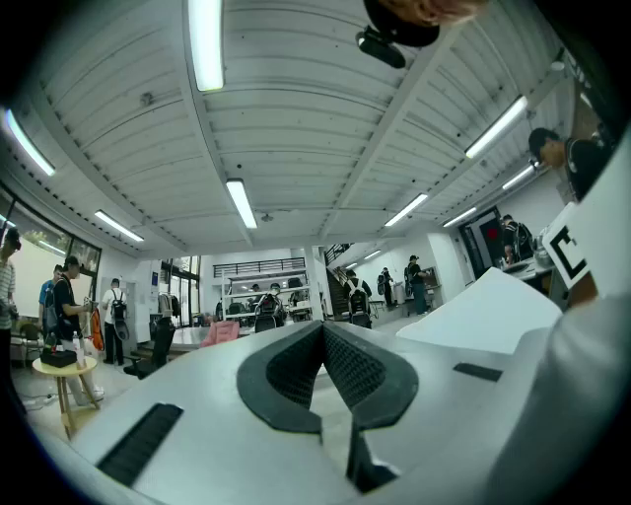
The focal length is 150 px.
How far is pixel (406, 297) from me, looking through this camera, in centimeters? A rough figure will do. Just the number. 491
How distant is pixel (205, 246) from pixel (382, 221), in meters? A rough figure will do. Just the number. 4.92
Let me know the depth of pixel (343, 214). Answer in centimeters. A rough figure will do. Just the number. 334
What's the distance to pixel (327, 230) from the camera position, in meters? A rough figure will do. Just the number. 3.60
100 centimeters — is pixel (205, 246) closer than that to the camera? no
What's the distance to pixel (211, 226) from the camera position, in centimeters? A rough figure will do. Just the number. 276
